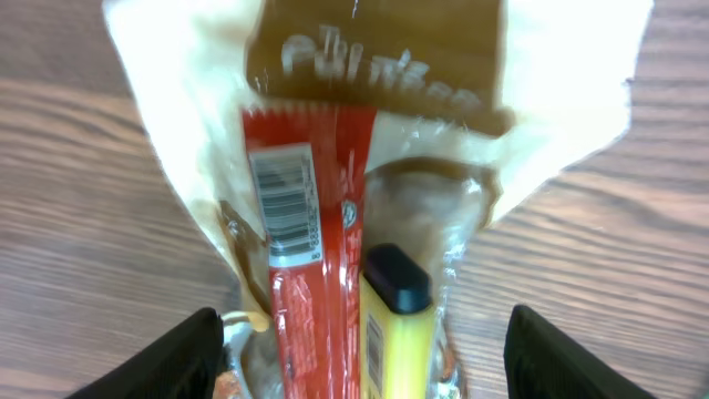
Please give the horizontal and the vertical move that line up the jaws with the barcode label located at (281, 165).
Translate 18mm left and 39mm up.
Need depth of the barcode label located at (281, 165) from the camera.
That's 94mm.
sideways + vertical offset from gripper axis to the packet
Translate 3mm right and 48mm up.
How far should the end effector advance along its axis to be level with the packet?
26mm more.
